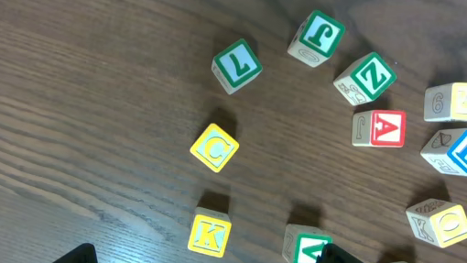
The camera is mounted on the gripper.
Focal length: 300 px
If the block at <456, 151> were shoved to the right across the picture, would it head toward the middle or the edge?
the edge
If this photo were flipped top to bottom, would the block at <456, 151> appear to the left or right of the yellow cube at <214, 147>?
right
